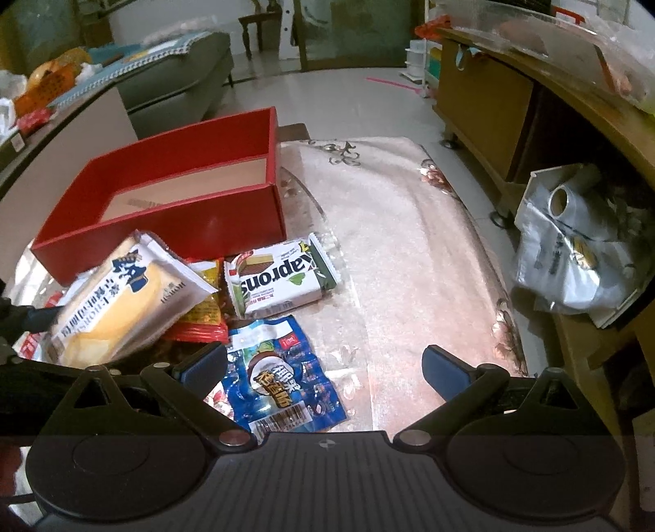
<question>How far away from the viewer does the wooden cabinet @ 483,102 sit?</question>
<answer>Around 53.2 cm.</answer>
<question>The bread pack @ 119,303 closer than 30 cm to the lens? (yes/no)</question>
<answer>Yes.</answer>
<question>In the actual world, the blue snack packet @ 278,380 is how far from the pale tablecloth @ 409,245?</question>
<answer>Approximately 16.4 cm.</answer>
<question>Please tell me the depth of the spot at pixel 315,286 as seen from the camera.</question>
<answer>Roughly 22.9 cm from the viewpoint.</answer>
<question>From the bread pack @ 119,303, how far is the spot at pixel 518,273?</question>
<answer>Approximately 50.6 cm.</answer>
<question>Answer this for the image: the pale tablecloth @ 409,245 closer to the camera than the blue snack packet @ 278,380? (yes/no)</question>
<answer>No.</answer>
